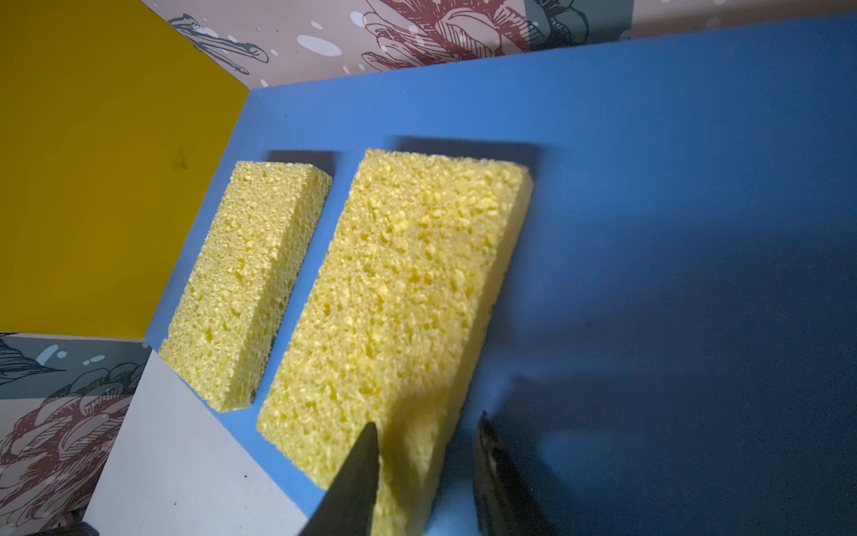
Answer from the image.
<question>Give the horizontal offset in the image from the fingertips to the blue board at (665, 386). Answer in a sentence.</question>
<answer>It comes to 0.063 metres to the right.</answer>
